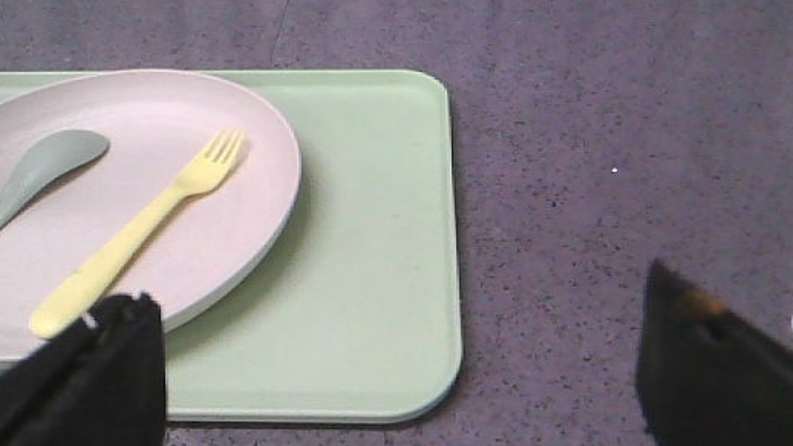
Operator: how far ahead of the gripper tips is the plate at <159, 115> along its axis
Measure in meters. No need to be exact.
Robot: About 0.36 meters
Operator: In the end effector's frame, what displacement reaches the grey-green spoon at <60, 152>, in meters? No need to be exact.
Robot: Left: 0.19 meters / down: 0.09 meters / forward: 0.31 meters
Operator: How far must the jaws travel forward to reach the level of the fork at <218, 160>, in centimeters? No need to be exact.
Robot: About 32 centimeters
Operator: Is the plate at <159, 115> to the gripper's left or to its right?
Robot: Left
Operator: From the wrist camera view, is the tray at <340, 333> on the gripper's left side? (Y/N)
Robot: Y
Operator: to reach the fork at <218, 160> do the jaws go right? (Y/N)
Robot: N
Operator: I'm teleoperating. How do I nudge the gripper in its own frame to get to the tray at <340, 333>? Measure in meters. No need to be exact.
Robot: Left: 0.02 meters / down: 0.14 meters / forward: 0.20 meters
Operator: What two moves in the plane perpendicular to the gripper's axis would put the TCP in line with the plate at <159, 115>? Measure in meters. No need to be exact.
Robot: Left: 0.15 meters / down: 0.09 meters
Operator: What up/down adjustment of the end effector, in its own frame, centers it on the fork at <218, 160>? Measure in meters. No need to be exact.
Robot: Down: 0.10 meters
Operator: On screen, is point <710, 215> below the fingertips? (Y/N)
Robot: N
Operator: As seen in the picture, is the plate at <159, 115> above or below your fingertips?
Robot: Above
